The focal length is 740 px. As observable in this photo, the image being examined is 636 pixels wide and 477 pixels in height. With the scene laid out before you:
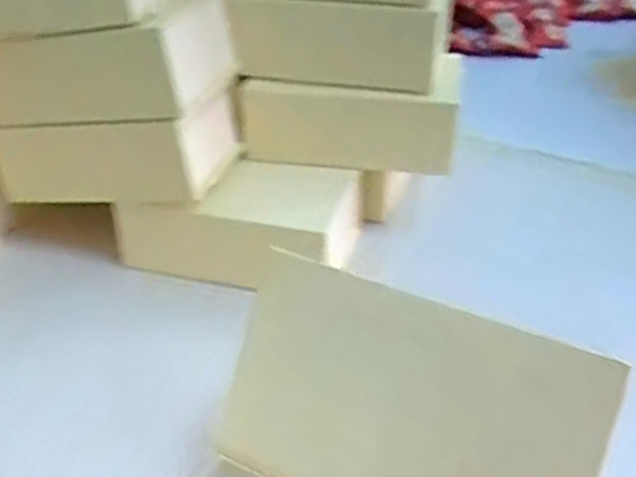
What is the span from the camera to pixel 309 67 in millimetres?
526

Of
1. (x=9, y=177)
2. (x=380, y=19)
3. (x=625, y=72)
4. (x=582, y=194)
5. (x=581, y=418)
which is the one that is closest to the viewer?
(x=581, y=418)

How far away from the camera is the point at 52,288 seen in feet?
1.837

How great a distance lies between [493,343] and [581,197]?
407 millimetres

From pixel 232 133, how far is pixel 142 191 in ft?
0.284

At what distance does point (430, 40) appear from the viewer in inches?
19.91

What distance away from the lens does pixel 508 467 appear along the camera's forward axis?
0.315 m

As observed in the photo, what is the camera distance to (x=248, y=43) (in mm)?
533

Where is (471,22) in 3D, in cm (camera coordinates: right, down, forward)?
(19.9, -28.0, 96.3)

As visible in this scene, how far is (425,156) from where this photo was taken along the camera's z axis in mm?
534

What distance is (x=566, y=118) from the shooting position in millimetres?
817

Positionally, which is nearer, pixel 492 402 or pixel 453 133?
pixel 492 402

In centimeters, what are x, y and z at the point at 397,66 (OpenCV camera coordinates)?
(5.5, -11.9, 51.4)

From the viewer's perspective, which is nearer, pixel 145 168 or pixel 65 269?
pixel 145 168

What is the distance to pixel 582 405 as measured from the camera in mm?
292

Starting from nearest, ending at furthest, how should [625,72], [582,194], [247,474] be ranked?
[247,474], [582,194], [625,72]

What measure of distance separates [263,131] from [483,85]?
16.13 inches

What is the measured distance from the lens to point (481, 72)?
890mm

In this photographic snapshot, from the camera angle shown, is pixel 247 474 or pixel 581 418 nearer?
pixel 581 418

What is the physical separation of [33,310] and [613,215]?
19.37 inches

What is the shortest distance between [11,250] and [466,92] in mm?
546

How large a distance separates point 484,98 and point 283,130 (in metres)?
0.401

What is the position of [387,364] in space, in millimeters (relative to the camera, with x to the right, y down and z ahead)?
(31, 56, 327)
